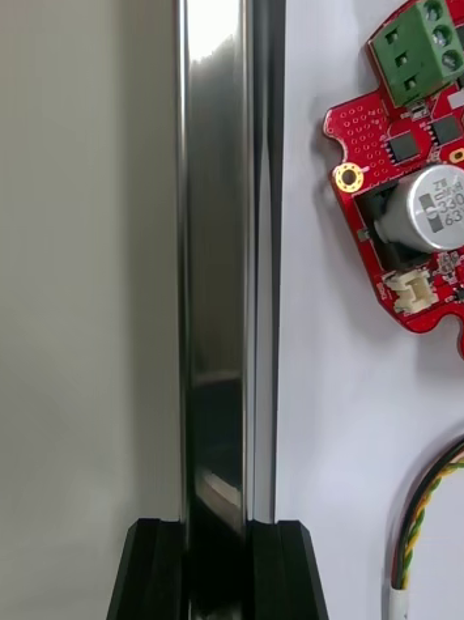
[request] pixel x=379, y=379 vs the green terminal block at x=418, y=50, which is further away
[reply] Pixel x=379, y=379.
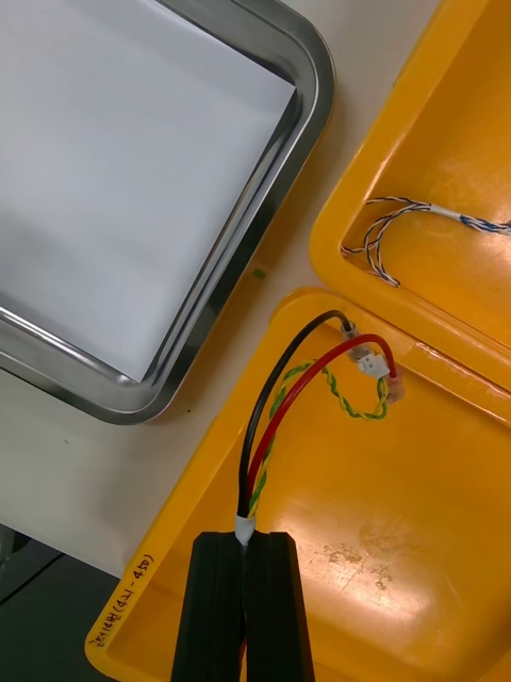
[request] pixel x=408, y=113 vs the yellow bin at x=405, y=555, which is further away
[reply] The yellow bin at x=405, y=555.
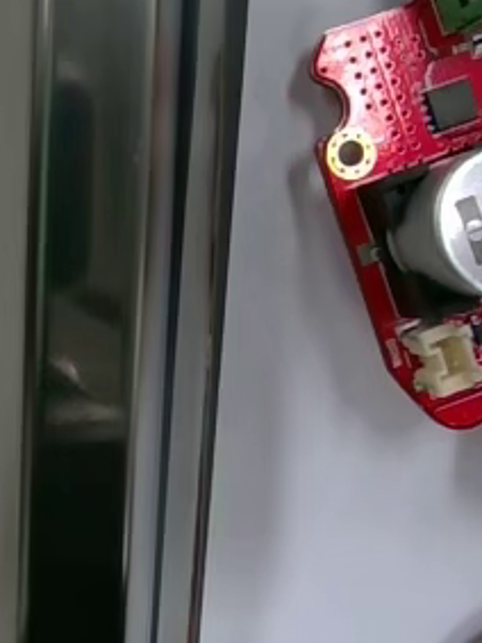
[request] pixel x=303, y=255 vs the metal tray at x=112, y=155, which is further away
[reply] Pixel x=303, y=255.
